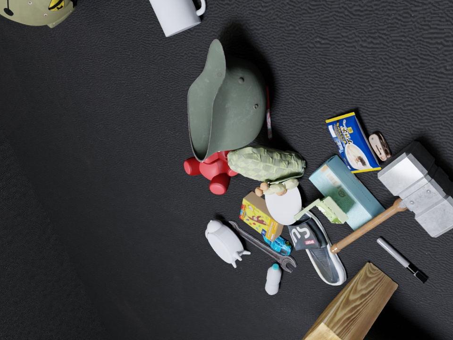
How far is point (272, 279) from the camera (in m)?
1.34
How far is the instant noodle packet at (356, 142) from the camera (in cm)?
92.4
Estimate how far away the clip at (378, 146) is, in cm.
88.8
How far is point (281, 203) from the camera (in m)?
1.14
